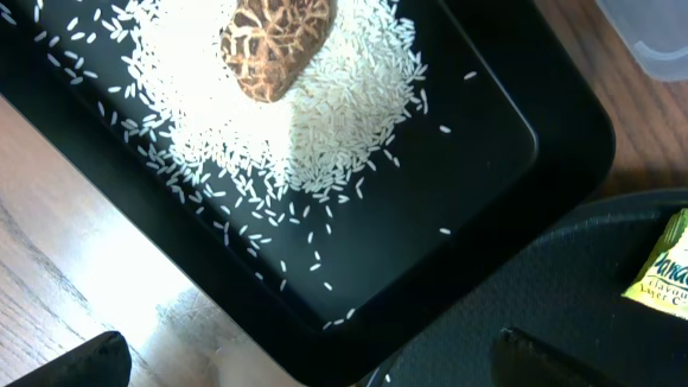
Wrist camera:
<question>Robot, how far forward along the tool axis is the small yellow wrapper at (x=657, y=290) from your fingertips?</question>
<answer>The small yellow wrapper at (x=657, y=290) is 10.6 cm ahead.</answer>
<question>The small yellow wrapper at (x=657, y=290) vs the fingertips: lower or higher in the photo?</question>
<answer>The small yellow wrapper at (x=657, y=290) is higher in the photo.</answer>
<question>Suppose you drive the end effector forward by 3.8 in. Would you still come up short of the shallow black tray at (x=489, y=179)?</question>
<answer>Yes</answer>
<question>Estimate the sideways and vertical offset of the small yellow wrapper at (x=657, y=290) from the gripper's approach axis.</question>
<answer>To line the gripper up with the small yellow wrapper at (x=657, y=290) in its own frame, it should move 19.9 cm right and 6.3 cm down.</answer>
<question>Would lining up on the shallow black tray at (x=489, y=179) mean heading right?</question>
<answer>Yes</answer>
